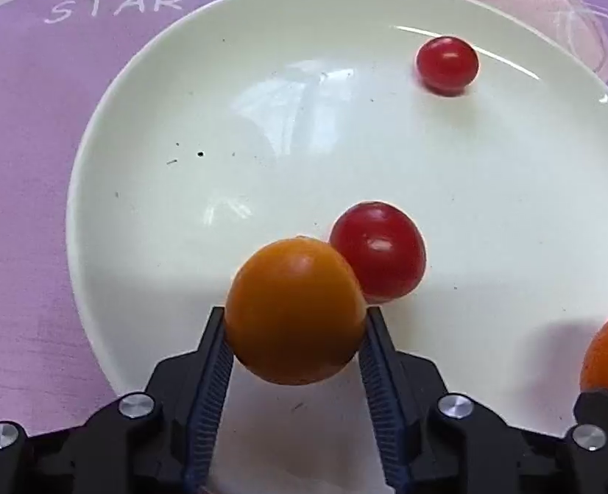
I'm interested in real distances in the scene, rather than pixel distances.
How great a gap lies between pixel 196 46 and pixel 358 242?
117mm

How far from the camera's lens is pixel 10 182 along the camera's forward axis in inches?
6.64

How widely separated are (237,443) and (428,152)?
14.1cm

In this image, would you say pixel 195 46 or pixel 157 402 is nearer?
pixel 157 402

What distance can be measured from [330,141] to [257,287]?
0.334 feet

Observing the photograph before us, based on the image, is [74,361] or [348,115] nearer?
[74,361]

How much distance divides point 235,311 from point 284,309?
0.01 m

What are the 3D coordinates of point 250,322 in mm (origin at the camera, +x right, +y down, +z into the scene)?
(-12, 18, 104)

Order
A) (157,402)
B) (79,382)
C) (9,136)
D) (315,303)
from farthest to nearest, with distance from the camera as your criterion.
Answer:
(9,136), (79,382), (315,303), (157,402)

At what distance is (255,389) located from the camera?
0.14 meters

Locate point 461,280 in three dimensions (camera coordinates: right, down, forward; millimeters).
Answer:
(59, 13, 164)

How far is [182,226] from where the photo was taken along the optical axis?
6.44 inches

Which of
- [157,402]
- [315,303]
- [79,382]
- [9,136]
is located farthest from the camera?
[9,136]

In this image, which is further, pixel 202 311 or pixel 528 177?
pixel 528 177

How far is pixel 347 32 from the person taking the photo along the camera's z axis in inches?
8.31

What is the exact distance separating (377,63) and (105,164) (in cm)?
13.9

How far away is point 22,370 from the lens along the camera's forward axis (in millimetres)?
138

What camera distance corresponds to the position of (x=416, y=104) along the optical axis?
7.95 inches

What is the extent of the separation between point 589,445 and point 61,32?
0.28 meters

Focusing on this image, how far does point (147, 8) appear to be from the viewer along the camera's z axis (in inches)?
8.60

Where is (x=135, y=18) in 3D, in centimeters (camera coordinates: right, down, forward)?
(-9.3, -12.4, 21.4)

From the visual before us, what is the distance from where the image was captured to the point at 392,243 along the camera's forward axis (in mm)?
138

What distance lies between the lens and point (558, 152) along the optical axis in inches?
7.75
